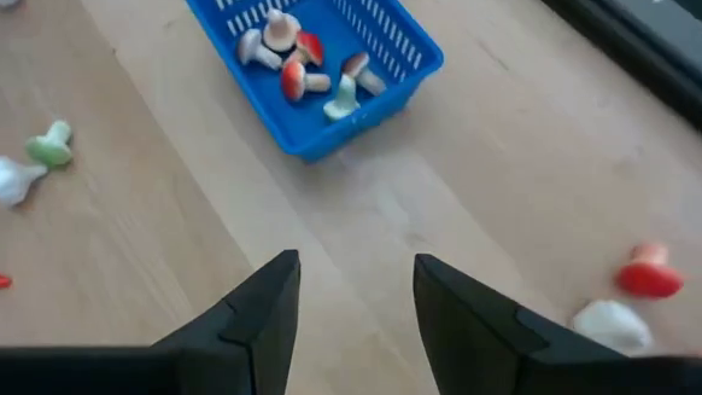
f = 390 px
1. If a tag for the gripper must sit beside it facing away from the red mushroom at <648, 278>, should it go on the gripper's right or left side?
left
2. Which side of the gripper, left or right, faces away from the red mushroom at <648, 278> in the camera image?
left
